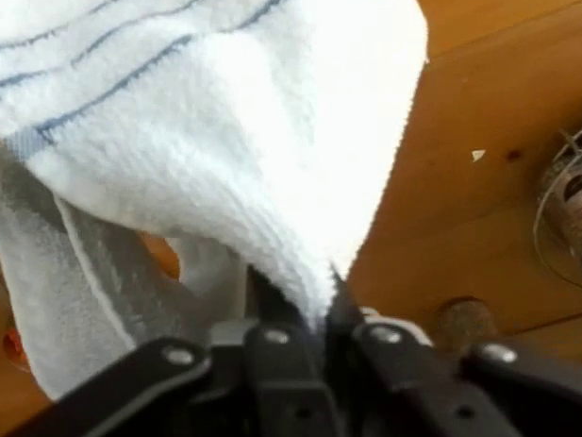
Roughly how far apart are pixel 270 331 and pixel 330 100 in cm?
5.4

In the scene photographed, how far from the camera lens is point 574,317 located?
67.2 centimetres

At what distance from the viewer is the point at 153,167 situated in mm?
143

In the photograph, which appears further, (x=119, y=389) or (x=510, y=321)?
(x=510, y=321)

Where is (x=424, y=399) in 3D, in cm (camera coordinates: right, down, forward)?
(1.9, 2.6, 10.5)

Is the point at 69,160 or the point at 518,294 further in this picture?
the point at 518,294

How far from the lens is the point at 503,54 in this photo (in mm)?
478

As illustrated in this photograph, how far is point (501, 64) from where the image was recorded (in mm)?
483

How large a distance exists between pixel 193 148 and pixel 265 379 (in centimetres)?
5.6

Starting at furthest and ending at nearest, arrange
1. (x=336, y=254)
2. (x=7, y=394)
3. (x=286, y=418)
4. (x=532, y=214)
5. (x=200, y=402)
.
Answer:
(x=7, y=394)
(x=532, y=214)
(x=336, y=254)
(x=200, y=402)
(x=286, y=418)

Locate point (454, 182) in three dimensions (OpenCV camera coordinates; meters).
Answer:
(0.118, -0.027, 0.544)

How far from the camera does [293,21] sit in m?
0.156

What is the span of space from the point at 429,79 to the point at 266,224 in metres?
0.367

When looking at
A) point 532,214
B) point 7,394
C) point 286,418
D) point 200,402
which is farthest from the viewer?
point 7,394

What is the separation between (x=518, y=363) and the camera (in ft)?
0.410

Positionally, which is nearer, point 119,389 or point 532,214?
point 119,389

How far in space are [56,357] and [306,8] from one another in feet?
0.373

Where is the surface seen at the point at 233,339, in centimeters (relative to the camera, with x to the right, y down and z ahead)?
(-1.2, 2.5, 14.1)

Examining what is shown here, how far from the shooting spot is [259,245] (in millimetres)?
140

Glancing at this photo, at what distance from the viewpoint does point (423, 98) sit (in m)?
0.490

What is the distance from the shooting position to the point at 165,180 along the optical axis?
14.3 cm

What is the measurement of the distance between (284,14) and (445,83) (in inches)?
13.61

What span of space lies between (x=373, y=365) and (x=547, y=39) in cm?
40.7
